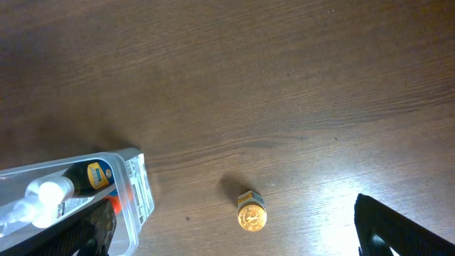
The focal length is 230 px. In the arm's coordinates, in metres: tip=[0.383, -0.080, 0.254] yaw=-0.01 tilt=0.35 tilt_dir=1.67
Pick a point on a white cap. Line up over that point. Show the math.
White cap: pixel (55, 190)
Where the gripper would land: (233, 137)
Gap right in the image ≈ -0.198 m
Gap up in the image ≈ -0.049 m
Image right, in the arm's axes = (cos(yaw), sin(yaw)) = (cos(-0.01), sin(-0.01)) = (1.000, -0.010)
Image up, in the arm's axes = (-sin(yaw), cos(yaw)) = (0.010, 1.000)
Move = gap right × image right + gap up × image up = -0.198 × (1.000, -0.010) + (-0.049) × (0.010, 1.000) = (-0.198, -0.047) m
Target = tip + move = (0.383, -0.080) + (-0.198, -0.047) = (0.185, -0.127) m
Length of the move = √((-0.198)² + (-0.047)²) = 0.204 m
Lined up before the move (within 0.02 m)? 0.204 ≥ 0.02, so no
